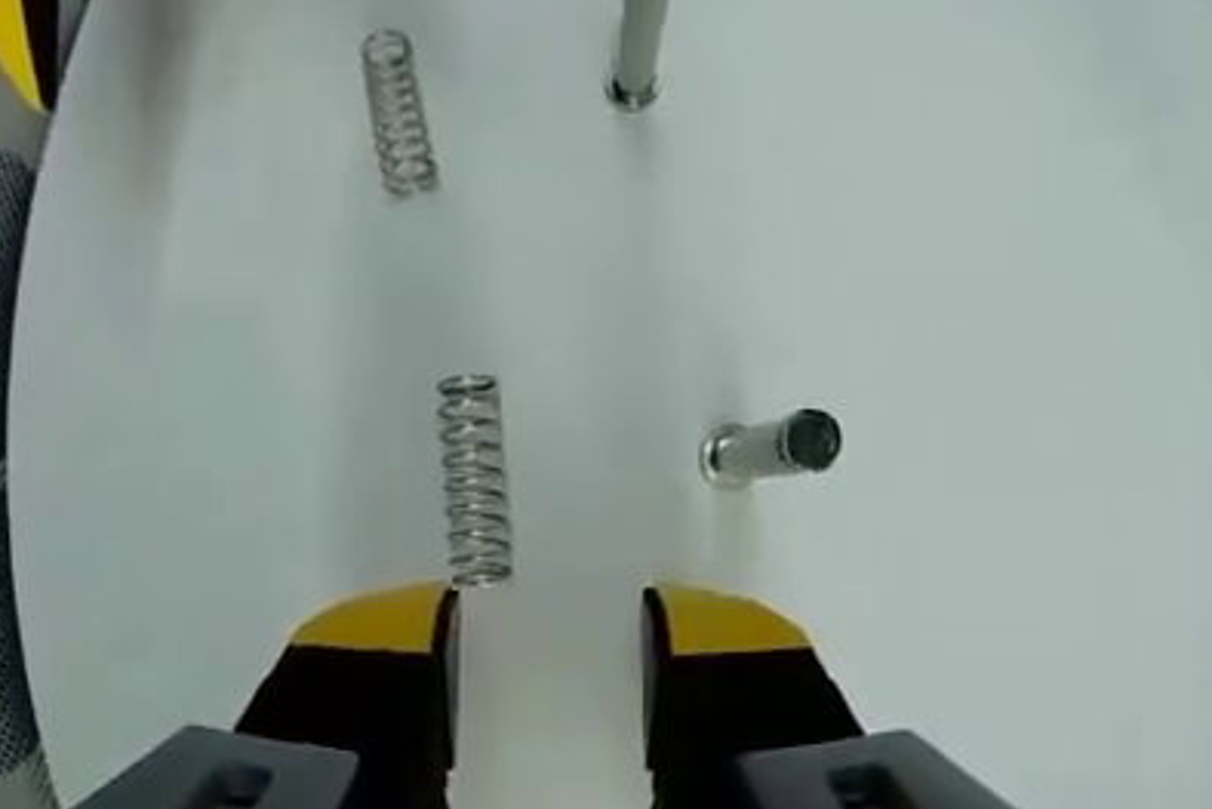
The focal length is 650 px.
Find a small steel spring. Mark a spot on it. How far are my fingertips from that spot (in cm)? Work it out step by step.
Where the fingertips would meet: pixel (543, 608), depth ~ 12.5 cm
Small steel spring: pixel (472, 398), depth ~ 16.5 cm
Ahead = object depth - fingertip depth = 16.5 - 12.5 = 4.0 cm
Right of the fingertips ~ -1.7 cm
Down from the fingertips ~ -3.9 cm
Distance = sqrt(ahead**2 + right**2 + down**2) = sqrt(4.0**2 + (-1.7)**2 + (-3.9)**2) = 5.8 cm
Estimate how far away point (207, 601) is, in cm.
15.2
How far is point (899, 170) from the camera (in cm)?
18.0
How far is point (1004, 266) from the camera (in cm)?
16.9
